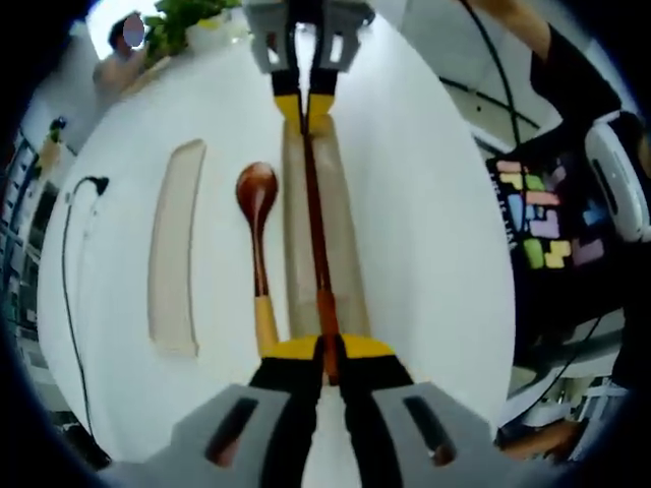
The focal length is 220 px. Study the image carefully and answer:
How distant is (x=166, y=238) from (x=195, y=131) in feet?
0.526

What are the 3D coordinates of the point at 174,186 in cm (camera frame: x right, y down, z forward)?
(-17.9, -6.3, 18.9)

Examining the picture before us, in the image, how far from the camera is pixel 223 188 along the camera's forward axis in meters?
0.186

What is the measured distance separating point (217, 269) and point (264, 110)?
0.681ft

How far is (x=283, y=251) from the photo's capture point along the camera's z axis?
0.537 ft

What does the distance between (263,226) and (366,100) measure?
215mm

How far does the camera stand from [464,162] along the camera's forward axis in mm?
202

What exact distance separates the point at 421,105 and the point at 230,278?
1.046 ft

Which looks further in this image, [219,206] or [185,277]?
[219,206]

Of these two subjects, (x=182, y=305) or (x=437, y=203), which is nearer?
(x=182, y=305)

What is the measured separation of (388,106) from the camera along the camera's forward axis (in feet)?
0.766

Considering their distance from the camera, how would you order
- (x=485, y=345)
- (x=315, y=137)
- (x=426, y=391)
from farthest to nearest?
(x=315, y=137) > (x=485, y=345) > (x=426, y=391)

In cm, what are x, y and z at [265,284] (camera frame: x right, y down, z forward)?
(-4.9, 3.2, 15.4)

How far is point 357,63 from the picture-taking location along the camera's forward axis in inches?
11.37

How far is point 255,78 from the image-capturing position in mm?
270

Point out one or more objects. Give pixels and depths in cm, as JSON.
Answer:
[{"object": "white table", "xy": [427, 183], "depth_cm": 18.9}, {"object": "open cutlery case", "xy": [346, 254], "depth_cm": 16.1}]

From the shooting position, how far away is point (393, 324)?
0.145 meters

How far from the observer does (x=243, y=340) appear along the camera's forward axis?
139 millimetres
